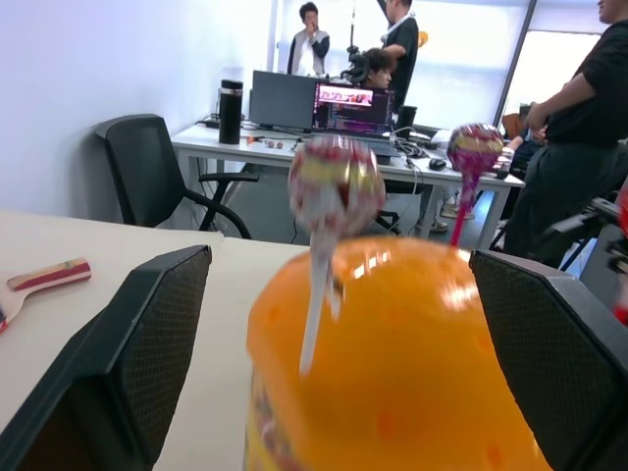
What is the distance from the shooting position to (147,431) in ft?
0.22

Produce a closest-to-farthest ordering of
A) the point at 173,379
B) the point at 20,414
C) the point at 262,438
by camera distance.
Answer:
the point at 20,414, the point at 173,379, the point at 262,438

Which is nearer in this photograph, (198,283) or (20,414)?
(20,414)

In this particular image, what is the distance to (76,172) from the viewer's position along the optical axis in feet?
3.06

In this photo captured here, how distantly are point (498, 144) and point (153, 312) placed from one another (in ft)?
0.60

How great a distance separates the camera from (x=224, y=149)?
53.42 inches

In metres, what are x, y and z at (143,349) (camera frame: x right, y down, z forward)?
(-0.028, 0.019, 0.064)

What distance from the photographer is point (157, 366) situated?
0.07 m

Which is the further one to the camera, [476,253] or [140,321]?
[476,253]

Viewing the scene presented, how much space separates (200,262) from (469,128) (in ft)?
0.52

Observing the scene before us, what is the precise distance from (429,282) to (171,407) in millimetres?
101

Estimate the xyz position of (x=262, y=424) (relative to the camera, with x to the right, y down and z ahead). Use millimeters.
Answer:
(-20, 73, 151)

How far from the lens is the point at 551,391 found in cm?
7.0

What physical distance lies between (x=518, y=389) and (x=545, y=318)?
18 millimetres

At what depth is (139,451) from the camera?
0.213ft

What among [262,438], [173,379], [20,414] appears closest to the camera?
[20,414]

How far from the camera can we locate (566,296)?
0.07m

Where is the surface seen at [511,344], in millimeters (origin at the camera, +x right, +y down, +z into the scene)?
(43, 23, 83)

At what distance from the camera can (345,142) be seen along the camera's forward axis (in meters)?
0.10

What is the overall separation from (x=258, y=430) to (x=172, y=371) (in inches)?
3.72

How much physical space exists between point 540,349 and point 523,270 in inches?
0.65

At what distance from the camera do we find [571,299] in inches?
2.75
